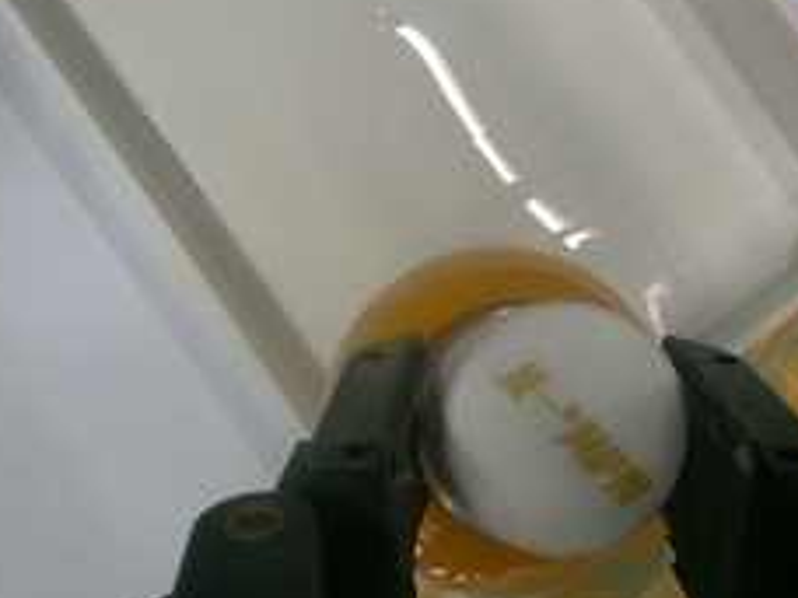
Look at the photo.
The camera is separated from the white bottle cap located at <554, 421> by nine centimetres.
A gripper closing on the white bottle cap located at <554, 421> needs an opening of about three centimetres.
